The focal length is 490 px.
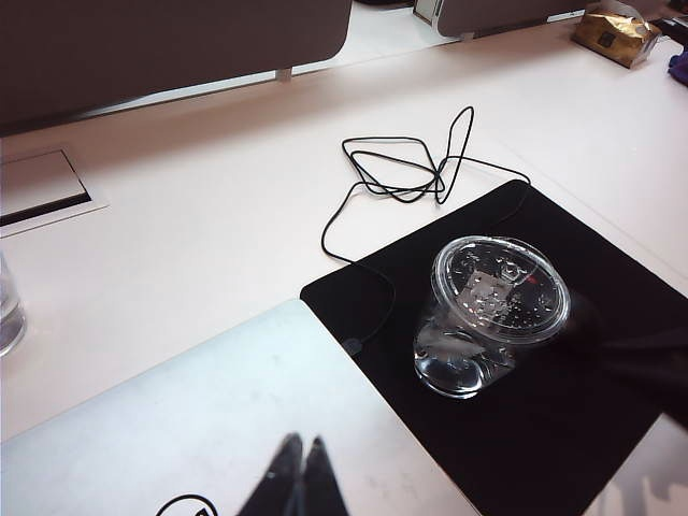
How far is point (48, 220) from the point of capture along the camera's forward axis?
0.480 metres

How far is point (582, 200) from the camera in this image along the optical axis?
64.7cm

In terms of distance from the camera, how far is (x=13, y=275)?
431mm

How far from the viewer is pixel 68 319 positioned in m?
0.412

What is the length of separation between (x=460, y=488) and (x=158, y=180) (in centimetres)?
43.1

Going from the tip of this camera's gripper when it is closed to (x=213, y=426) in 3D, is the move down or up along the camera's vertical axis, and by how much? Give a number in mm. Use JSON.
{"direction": "down", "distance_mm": 82}

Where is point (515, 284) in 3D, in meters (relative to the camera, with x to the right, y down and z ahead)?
(0.116, 0.018, 0.349)

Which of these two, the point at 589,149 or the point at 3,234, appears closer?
the point at 3,234

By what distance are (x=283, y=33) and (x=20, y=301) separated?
0.460 meters

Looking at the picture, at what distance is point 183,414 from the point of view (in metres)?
0.355

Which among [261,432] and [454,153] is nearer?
[261,432]

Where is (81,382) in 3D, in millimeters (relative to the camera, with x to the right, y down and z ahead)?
(-210, 95, 378)

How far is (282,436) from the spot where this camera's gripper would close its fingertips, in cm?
27.9

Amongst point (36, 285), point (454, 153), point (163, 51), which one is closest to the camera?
point (36, 285)

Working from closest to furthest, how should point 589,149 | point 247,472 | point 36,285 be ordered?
point 247,472 → point 36,285 → point 589,149

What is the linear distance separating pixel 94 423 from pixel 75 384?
2.00 inches

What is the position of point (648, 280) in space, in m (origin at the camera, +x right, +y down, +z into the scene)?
(0.337, 0.024, 0.559)

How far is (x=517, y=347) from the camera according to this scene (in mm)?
334

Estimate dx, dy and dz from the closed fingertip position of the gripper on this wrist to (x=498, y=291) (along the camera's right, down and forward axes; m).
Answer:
(0.111, -0.015, 0.246)

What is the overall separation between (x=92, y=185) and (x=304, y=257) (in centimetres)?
24.0

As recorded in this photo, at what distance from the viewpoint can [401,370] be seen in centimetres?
42.4

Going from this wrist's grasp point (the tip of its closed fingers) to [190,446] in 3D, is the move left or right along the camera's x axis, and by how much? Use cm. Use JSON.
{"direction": "left", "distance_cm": 10.4}

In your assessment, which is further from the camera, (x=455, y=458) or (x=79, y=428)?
(x=455, y=458)

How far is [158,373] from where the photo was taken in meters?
0.373

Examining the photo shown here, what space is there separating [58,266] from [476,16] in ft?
2.651

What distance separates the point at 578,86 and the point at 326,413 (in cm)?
78.9

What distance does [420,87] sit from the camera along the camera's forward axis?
786mm
